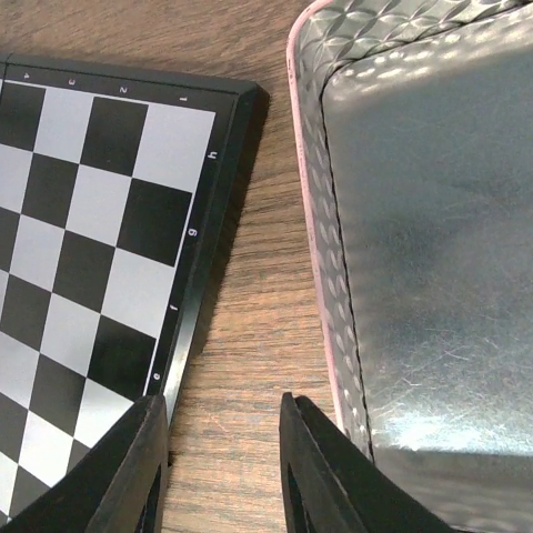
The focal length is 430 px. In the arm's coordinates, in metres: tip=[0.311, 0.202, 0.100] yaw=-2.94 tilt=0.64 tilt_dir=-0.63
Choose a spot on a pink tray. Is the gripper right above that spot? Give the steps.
Pink tray: at (440, 223)
Going straight down, the gripper lands at: (318, 356)
Gap right in the picture ≈ 0.043 m
Gap up in the picture ≈ 0.050 m
Picture right, in the arm's axes = (cos(yaw), sin(yaw)) = (cos(-2.94), sin(-2.94)) = (-0.980, -0.200)
Picture up, in the arm's axes = (-sin(yaw), cos(yaw)) = (0.200, -0.980)
Move = gap right × picture right + gap up × picture up = 0.043 × (-0.980, -0.200) + 0.050 × (0.200, -0.980) = (-0.032, -0.058) m
Goal = tip + move = (0.311, 0.202) + (-0.032, -0.058) = (0.279, 0.144) m
Distance to move = √((-0.032)² + (-0.058)²) = 0.066 m
Lined up (within 0.02 m)? 0.066 ≥ 0.02, so no
